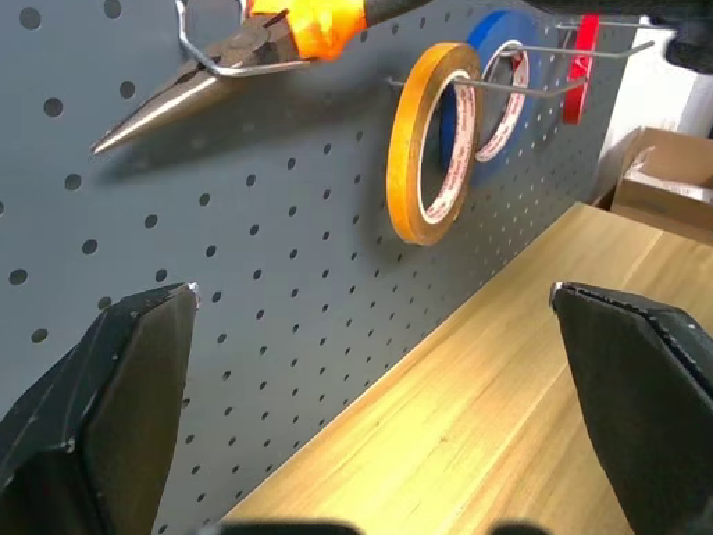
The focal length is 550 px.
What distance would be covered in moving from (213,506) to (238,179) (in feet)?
0.627

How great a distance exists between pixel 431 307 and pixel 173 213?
0.271 metres

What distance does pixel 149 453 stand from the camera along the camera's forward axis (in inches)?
3.04

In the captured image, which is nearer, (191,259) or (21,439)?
(21,439)

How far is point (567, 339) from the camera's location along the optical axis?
0.107 metres

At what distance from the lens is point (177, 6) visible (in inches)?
6.65

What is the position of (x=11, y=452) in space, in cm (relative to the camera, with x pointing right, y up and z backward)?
(-3.8, -2.0, -5.9)

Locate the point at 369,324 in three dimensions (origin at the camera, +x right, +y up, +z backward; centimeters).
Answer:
(0.8, -3.7, -36.3)

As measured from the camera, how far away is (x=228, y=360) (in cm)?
26.4

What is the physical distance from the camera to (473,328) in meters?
0.461

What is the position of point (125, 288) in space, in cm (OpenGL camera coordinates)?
(-8.5, -0.8, -19.8)

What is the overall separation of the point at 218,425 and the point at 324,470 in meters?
0.093

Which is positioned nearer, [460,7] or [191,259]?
[191,259]

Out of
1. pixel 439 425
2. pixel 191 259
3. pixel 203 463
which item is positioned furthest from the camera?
pixel 439 425

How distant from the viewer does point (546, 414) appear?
15.53 inches

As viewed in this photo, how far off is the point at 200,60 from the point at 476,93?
178 millimetres

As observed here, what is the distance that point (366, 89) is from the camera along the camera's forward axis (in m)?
0.261

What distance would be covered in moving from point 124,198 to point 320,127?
9.8cm

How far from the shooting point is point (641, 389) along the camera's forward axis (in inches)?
3.17

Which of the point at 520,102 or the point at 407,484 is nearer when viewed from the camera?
the point at 407,484

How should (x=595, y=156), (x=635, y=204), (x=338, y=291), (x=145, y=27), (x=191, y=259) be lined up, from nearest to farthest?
(x=145, y=27) < (x=191, y=259) < (x=338, y=291) < (x=595, y=156) < (x=635, y=204)

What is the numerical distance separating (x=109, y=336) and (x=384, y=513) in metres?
0.288

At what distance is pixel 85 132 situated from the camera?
0.162 metres
